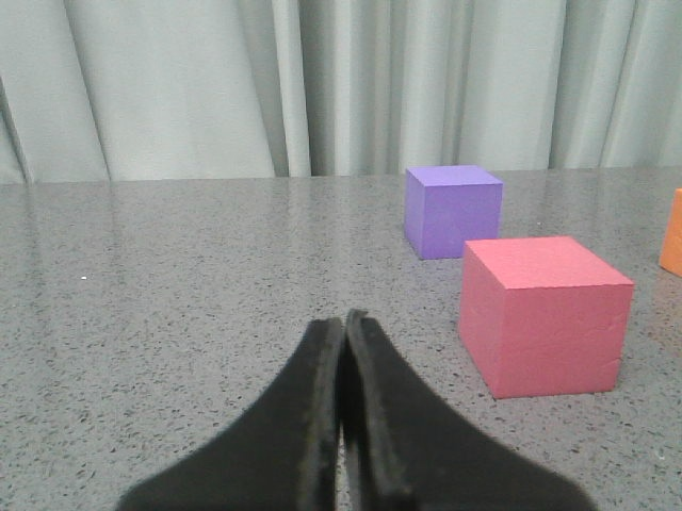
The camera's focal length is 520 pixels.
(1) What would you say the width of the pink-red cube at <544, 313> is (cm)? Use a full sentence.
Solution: In reality, the pink-red cube at <544, 313> is 8.6 cm wide.
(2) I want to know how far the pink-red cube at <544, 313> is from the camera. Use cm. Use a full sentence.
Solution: The image puts the pink-red cube at <544, 313> at a depth of 23.8 cm.
